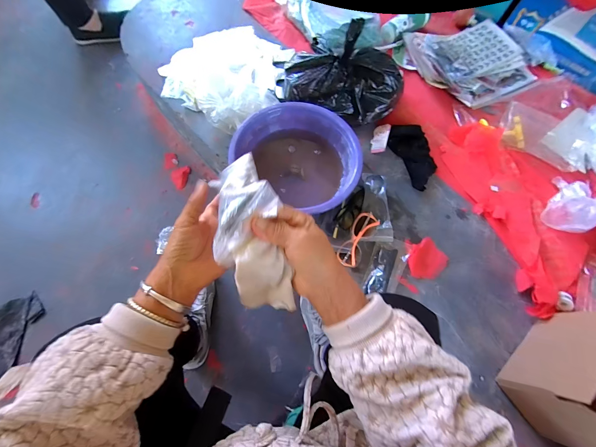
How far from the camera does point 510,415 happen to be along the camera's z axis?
20.06 inches

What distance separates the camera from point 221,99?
0.649 meters

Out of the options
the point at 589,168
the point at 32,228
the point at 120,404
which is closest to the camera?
the point at 120,404

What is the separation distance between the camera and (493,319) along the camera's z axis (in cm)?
57.9

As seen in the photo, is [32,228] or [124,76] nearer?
[32,228]

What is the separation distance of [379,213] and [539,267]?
352 mm

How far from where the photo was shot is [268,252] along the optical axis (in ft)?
0.886

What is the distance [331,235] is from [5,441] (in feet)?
1.760

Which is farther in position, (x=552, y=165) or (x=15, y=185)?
(x=15, y=185)

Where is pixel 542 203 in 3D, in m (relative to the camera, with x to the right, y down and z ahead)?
(0.615, -0.050, 0.664)

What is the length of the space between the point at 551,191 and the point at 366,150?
478 millimetres

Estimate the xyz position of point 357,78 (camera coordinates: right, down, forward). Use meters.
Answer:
(0.153, -0.372, 0.678)

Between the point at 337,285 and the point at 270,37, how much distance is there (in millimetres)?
934

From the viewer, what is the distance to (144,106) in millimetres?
1009

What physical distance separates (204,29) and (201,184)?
35.35 inches

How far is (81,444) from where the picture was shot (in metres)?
0.218

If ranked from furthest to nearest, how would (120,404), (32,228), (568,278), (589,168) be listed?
(32,228)
(589,168)
(568,278)
(120,404)

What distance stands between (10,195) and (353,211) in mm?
1078

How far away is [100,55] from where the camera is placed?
3.577ft

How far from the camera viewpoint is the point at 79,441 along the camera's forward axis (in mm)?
218

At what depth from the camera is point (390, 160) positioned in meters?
0.725

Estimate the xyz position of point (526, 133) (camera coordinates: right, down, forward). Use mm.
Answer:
(668, -263, 770)
